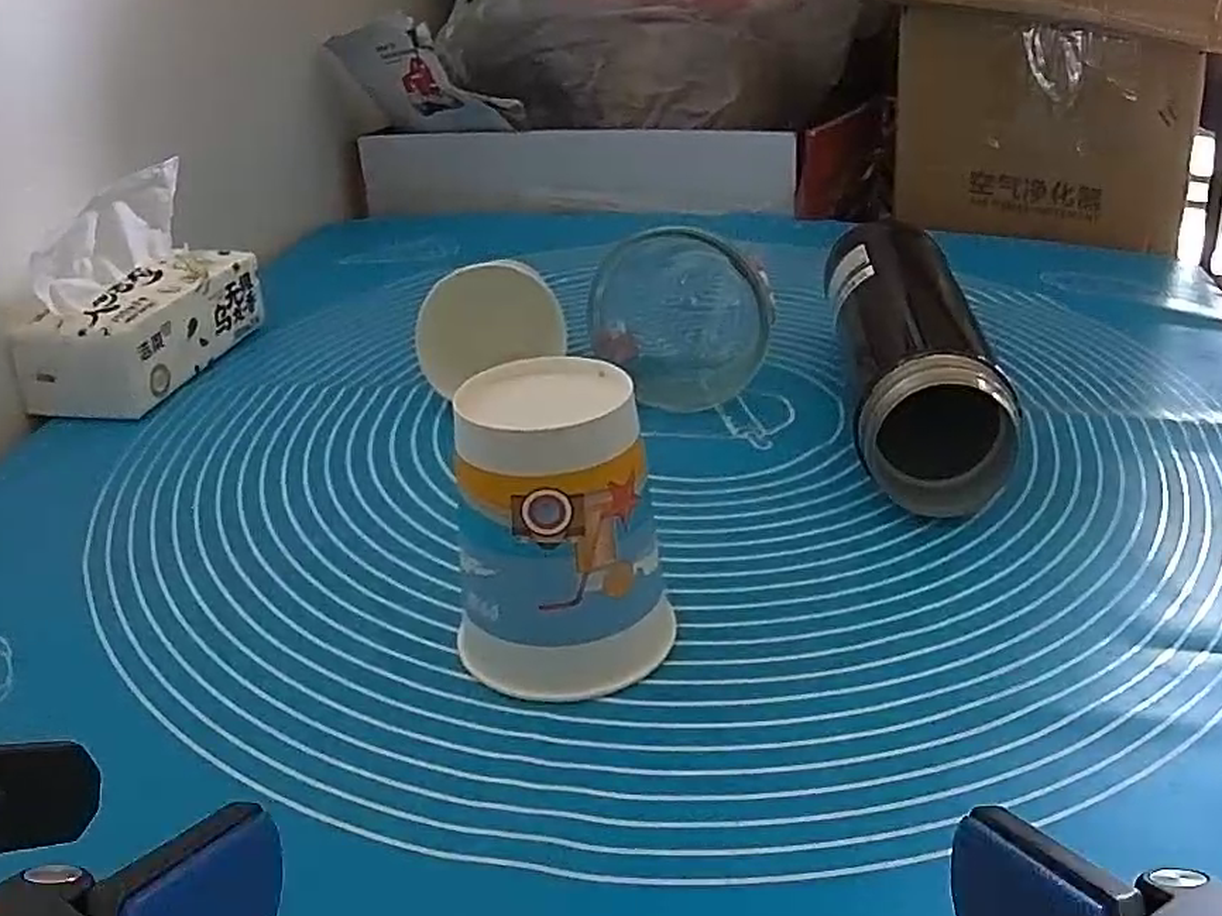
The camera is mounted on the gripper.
How wide is the paper cup at pixel x=567, y=616, so I know how far to open the claw? -> 5.5 centimetres
What's the depth to the tissue box at pixel x=153, y=329? -> 49.2 centimetres
Measure the paper cup at pixel x=567, y=616 for me, longest side. -> 10.1 centimetres
If I'm looking through this camera, how far away is the paper cup at pixel x=567, y=616? -> 30.0 centimetres
